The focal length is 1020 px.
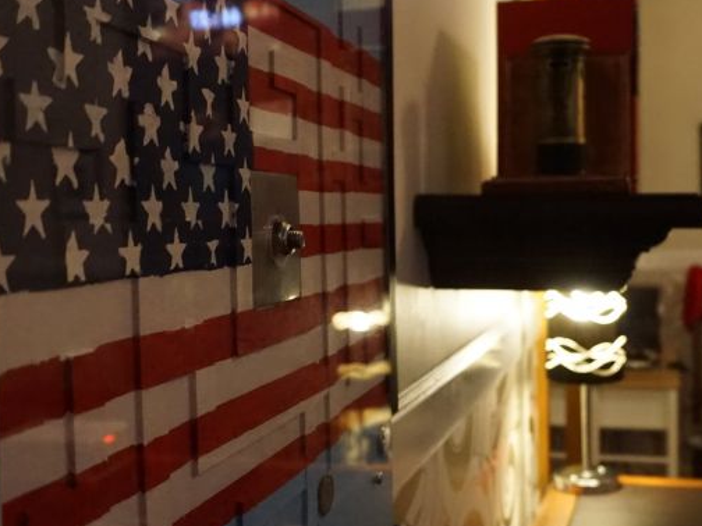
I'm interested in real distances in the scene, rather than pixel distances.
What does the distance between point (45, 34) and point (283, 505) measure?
448 millimetres

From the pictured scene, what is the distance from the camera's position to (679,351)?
15.8 feet

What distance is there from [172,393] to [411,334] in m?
0.70

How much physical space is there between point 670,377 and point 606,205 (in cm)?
302

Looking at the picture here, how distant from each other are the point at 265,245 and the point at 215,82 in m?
0.14

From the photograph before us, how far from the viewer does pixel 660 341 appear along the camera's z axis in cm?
475

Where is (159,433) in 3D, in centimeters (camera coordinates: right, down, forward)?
(-12, 10, 64)

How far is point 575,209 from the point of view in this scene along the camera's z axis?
1.40 metres

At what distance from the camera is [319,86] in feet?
3.01

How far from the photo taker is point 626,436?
486cm

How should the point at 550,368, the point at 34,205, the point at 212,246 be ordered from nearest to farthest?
the point at 34,205 → the point at 212,246 → the point at 550,368

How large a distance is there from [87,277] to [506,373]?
159cm

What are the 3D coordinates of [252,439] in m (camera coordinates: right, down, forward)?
(-0.07, 0.13, 0.77)

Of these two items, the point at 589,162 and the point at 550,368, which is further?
the point at 550,368

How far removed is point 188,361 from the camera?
0.67m

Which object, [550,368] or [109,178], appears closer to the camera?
[109,178]

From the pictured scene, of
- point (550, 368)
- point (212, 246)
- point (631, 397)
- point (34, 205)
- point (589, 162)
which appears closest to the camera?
point (34, 205)

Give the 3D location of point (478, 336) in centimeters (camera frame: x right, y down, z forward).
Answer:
(22, 13, 175)

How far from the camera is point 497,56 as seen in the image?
1.67 m

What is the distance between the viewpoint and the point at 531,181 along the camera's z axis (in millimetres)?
1456

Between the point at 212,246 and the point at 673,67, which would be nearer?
the point at 212,246

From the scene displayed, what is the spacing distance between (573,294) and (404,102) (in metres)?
0.73

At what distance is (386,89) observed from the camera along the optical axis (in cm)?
114
